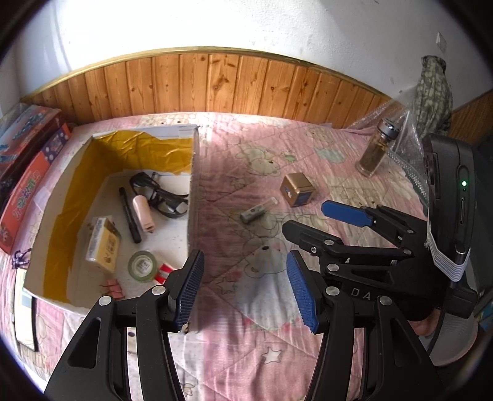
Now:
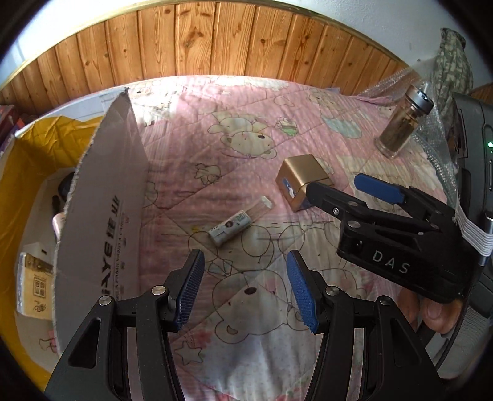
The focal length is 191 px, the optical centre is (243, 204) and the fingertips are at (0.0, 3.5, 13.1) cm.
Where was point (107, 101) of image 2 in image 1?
[184, 130]
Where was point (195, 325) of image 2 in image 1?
[231, 266]
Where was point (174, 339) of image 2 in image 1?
[217, 276]
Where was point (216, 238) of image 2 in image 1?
[245, 217]
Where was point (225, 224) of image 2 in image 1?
[250, 210]
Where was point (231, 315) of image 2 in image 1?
[254, 261]
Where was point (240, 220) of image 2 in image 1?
[259, 208]
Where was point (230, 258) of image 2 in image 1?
[253, 229]
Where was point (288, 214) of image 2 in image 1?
[288, 208]
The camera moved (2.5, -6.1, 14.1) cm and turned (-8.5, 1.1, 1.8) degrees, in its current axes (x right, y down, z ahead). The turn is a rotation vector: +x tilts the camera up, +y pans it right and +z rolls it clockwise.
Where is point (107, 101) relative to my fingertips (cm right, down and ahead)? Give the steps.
Match in image 1: (184, 130)
Lens distortion: too large to triangulate
Depth ≈ 13.6 cm
Right of the camera ≈ -14.0 cm
Down from the camera ≈ -10.6 cm
From the fingertips = (right, down, depth) - fingertips = (-14.0, -10.6, 13.6) - (0.0, 3.5, 13.1) = (-14.0, -14.1, 0.5) cm
Between the fingers? no
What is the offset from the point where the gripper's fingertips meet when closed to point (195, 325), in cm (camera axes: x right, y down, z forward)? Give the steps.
Match in image 1: (231, 266)
Lens distortion: too large to triangulate
Depth ≈ 15.0 cm
Right of the camera ≈ -4.6 cm
Down from the camera ≈ 11.4 cm
From the fingertips = (right, down, depth) - fingertips = (-4.6, 11.4, 15.0) - (0.0, 3.5, 13.1) = (-4.6, 7.9, 1.9) cm
Between the fingers? no
